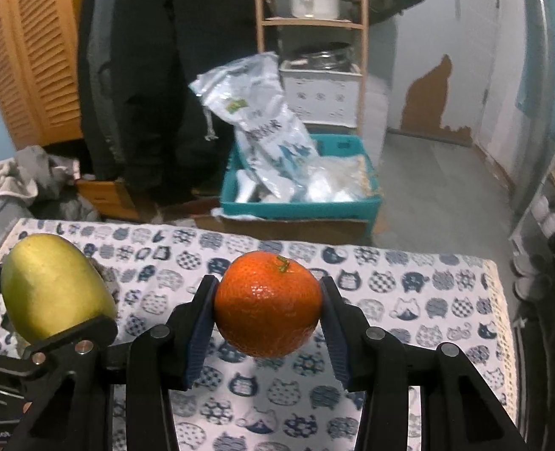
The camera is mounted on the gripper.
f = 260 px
how far away is pixel (278, 155) from the camera in this shot
564 mm
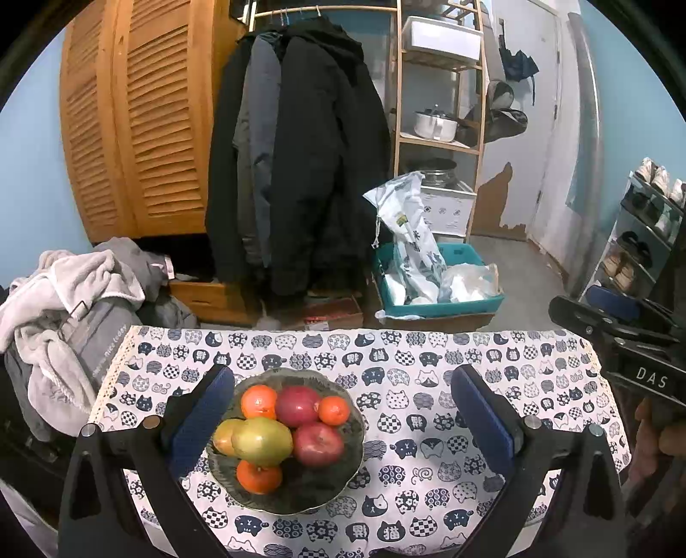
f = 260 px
how far away is pixel (494, 194) from the camera in this shot
1500 mm
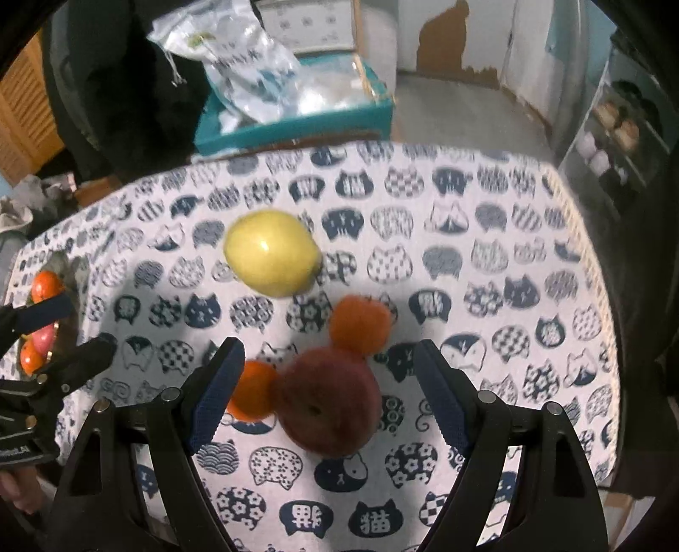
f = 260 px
how far away is pixel (543, 254) from the camera in this shot
204 mm
